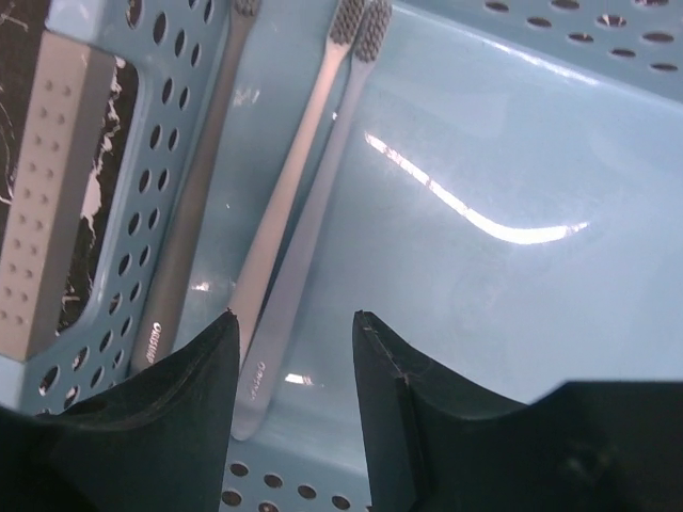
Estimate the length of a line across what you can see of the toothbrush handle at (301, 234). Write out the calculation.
Physical size ≈ 16.4 cm
Endpoints: (240, 439), (354, 60)
Apparent size = √((354 - 240)² + (439 - 60)²) = 396 px
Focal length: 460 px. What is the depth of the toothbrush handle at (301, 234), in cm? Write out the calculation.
Depth = focal length · physical size / apparent size = 460 · 16.4 / 396 = 19.1 cm
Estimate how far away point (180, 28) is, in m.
0.137
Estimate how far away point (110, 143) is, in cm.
18.6
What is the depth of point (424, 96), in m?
0.176
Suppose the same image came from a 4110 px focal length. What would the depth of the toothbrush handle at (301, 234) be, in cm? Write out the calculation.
Depth = focal length · physical size / apparent size = 4110 · 16.4 / 396 = 170.2 cm
